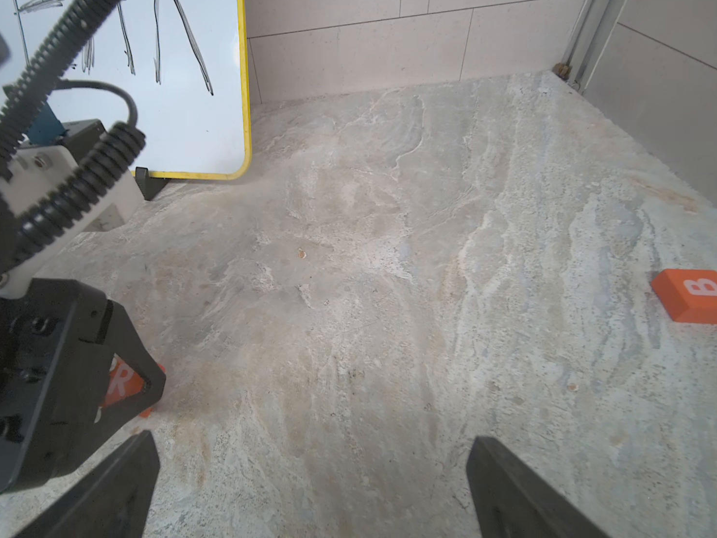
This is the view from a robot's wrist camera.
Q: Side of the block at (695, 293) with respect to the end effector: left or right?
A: Right
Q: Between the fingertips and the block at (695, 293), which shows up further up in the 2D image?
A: The block at (695, 293)
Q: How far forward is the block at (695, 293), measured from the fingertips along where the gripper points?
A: 0.118m
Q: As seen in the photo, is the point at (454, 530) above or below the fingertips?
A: Below
